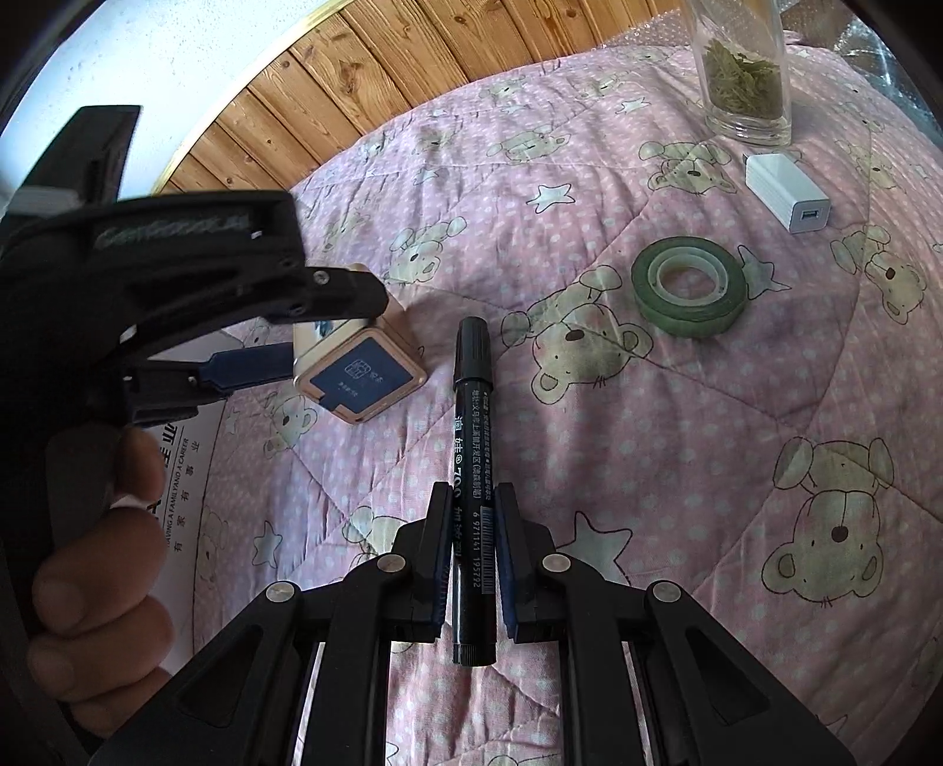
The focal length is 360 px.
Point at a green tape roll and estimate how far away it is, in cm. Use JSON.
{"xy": [689, 317], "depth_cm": 11.4}
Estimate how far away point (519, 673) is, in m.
0.095
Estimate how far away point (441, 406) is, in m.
0.155
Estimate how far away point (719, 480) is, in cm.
9.4
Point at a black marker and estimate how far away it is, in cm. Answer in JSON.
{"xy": [472, 551], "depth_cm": 10.6}
